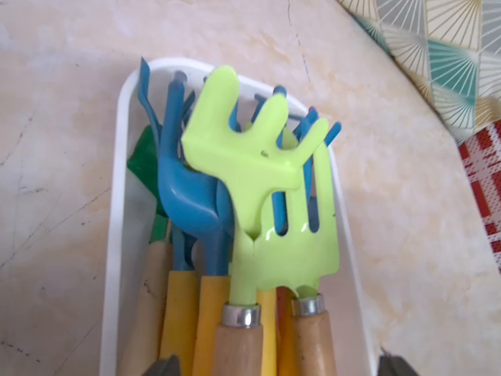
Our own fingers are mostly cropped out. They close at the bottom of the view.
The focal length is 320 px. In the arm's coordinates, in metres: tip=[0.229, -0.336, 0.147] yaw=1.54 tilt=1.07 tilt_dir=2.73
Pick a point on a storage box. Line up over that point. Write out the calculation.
Storage box: at (120, 189)
Going straight down, the gripper lands at: (152, 373)
Offset right in the picture ≈ -0.047 m
Offset up in the picture ≈ 0.077 m
Picture right, in the arm's axes = (cos(yaw), sin(yaw)) = (cos(1.54), sin(1.54)) = (0.031, 1.000)
Picture up, in the arm's axes = (-sin(yaw), cos(yaw)) = (-1.000, 0.031)
Move = offset right × picture right + offset up × picture up = -0.047 × (0.031, 1.000) + 0.077 × (-1.000, 0.031) = (-0.078, -0.045) m
New position = tip + move = (0.229, -0.336) + (-0.078, -0.045) = (0.151, -0.381) m
Distance to move = √((-0.078)² + (-0.045)²) = 0.090 m
Lined up already (within 0.02 m)? 0.090 ≥ 0.02, so no
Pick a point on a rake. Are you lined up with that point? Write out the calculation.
Rake: at (236, 147)
Going straight down, the gripper lands at: (152, 373)
Offset right in the picture ≈ -0.004 m
Offset up in the picture ≈ 0.095 m
Picture right, in the arm's axes = (cos(yaw), sin(yaw)) = (cos(1.54), sin(1.54)) = (0.031, 1.000)
Picture up, in the arm's axes = (-sin(yaw), cos(yaw)) = (-1.000, 0.031)
Move = offset right × picture right + offset up × picture up = -0.004 × (0.031, 1.000) + 0.095 × (-1.000, 0.031) = (-0.095, -0.001) m
New position = tip + move = (0.229, -0.336) + (-0.095, -0.001) = (0.134, -0.337) m
Distance to move = √((-0.095)² + (-0.001)²) = 0.095 m
Lined up (within 0.02 m)? 0.095 ≥ 0.02, so no
